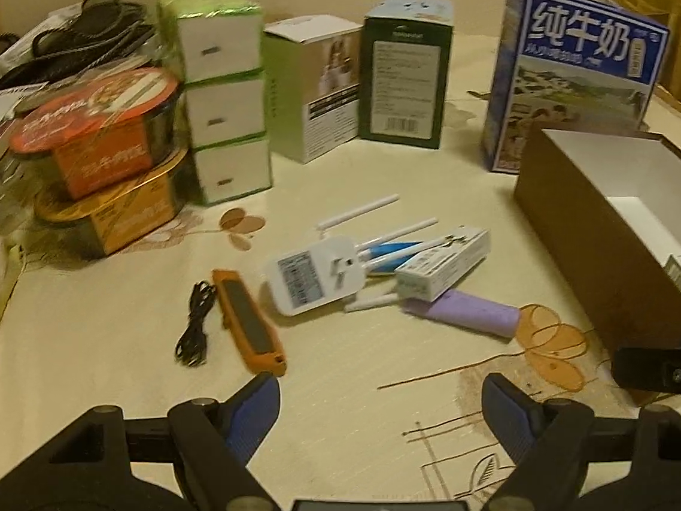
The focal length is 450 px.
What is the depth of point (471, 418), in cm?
35.0
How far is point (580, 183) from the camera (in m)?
0.43
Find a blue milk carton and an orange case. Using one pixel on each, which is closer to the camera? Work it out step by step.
Blue milk carton: at (579, 65), depth ≈ 51.8 cm
Orange case: at (253, 320), depth ≈ 39.3 cm
Compare the depths: 39.3 < 51.8
Answer: orange case
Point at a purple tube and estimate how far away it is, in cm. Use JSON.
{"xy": [474, 311], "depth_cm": 41.2}
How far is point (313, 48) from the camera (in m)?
0.52
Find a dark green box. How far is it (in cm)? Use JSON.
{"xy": [406, 71], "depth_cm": 60.7}
